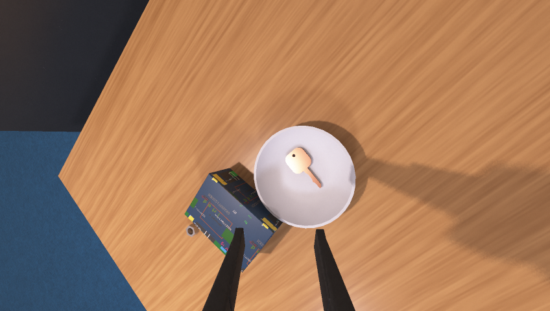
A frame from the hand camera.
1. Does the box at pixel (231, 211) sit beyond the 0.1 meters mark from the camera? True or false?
True
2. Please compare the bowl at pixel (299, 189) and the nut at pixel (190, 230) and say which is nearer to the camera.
bowl
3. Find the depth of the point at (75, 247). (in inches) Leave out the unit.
61.5
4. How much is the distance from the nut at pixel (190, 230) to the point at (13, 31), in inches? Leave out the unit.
17.9
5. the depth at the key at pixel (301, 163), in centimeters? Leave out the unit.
26.5
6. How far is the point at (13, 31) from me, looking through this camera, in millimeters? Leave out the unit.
368
